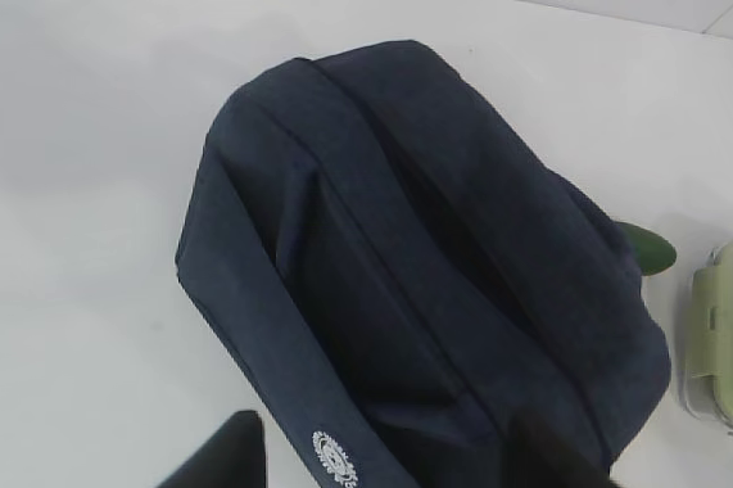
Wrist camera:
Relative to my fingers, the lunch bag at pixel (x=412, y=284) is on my right.
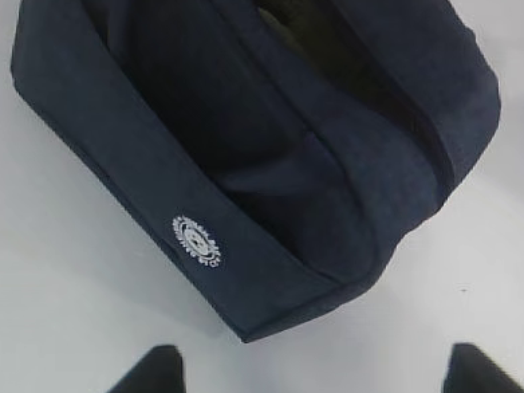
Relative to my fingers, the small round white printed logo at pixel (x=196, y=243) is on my left.
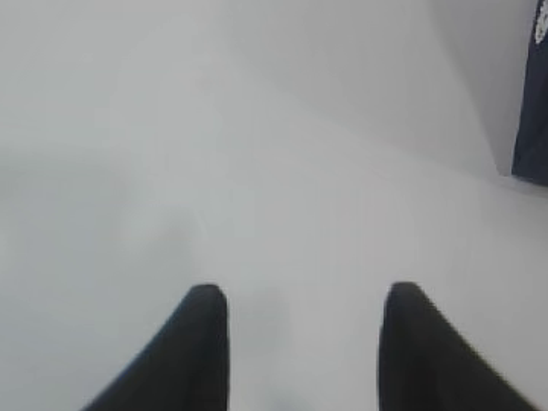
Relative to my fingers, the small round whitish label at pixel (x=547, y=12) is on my right.
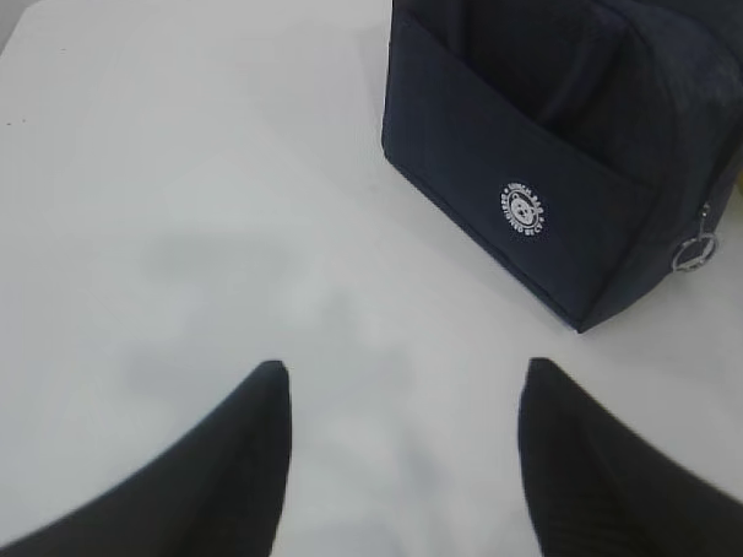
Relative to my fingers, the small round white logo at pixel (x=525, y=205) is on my right.
